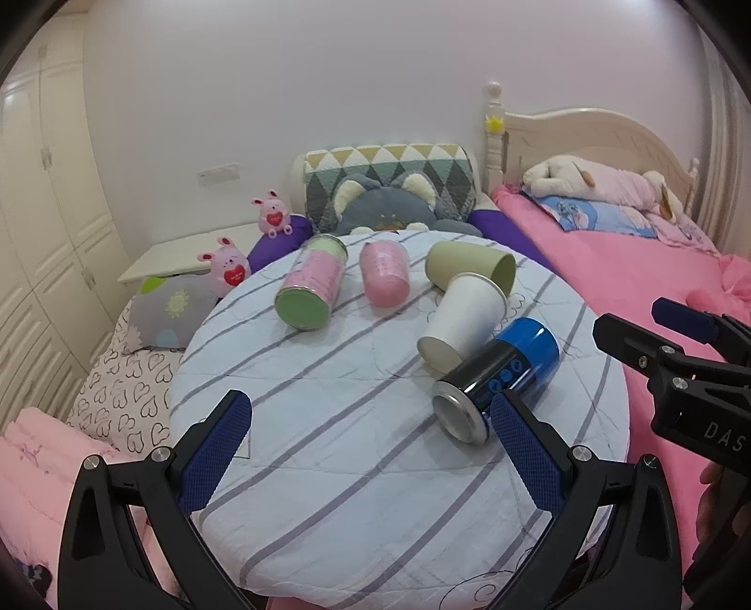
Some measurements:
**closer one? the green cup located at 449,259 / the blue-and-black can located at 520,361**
It's the blue-and-black can.

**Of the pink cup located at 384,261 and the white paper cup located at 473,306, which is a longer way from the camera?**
The pink cup lies farther out.

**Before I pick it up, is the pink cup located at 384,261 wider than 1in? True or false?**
true

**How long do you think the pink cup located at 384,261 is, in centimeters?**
My estimate is 9cm.

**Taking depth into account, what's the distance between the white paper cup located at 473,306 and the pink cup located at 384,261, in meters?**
Looks like 0.13m.

